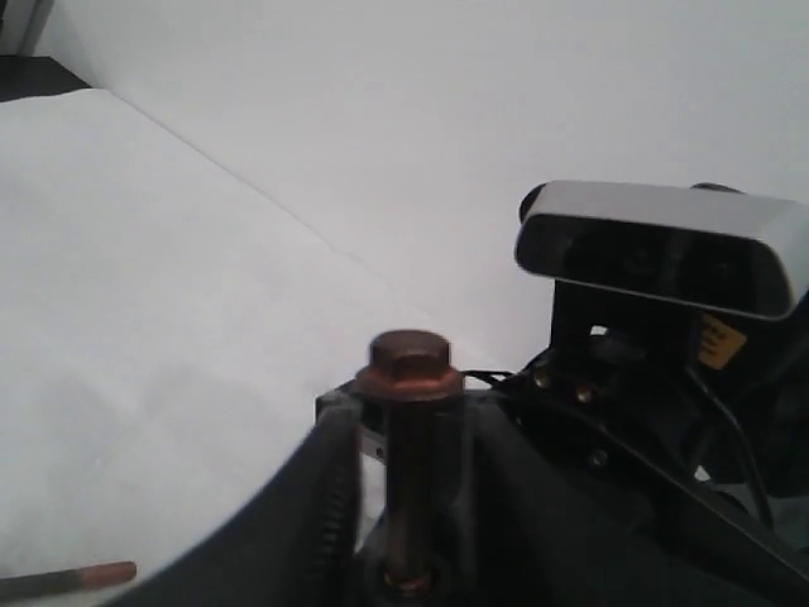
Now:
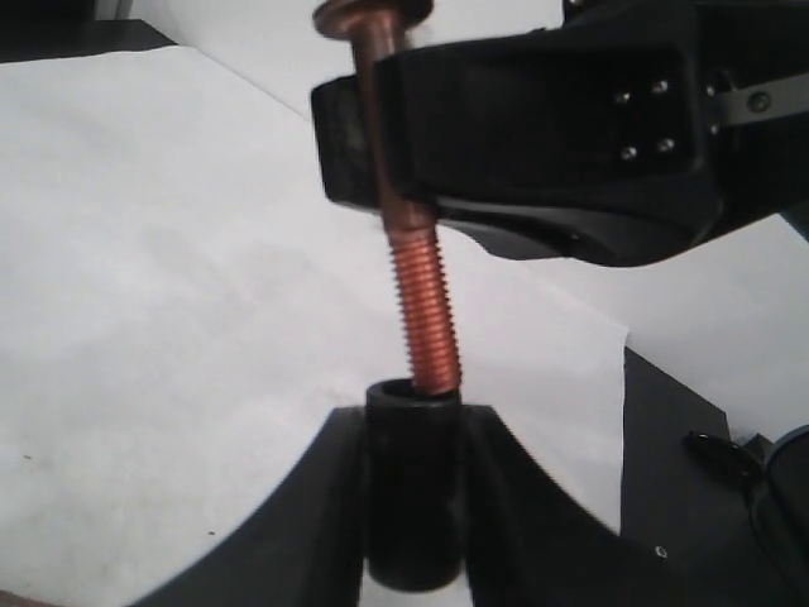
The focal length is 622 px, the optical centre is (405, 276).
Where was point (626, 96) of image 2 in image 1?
moved
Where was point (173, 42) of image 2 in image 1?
[85, 83]
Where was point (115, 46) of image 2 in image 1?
[25, 89]
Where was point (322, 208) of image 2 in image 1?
[249, 266]
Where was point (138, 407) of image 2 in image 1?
[90, 500]
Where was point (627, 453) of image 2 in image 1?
hidden
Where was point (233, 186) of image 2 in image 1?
[160, 248]
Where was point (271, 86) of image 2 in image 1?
[190, 135]
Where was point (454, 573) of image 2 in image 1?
on the gripper
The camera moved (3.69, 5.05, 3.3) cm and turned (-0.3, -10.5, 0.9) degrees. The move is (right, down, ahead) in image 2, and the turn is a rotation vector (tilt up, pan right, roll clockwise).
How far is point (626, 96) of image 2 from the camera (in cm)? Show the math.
In image 1: it moved, so can't triangulate
Depth by eye ≈ 11.7 cm
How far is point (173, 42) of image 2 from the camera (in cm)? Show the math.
In image 1: (85, 83)
Lens distortion: small
Without the rotation = (85, 83) rotated by (0.3, 10.5, -0.9) degrees = (215, 97)
Parallax in y = 97 - 42 = 55 px
Pixels from centre = 97 - 276 = -179 px
Depth = (focal length * move down - pixels from centre * move ahead) / parallax = (622 * 5.05 - (-179) * 3.3) / 55 = (3141.1 - (-590.7)) / 55 = 3731.8 / 55 = 67.9 cm
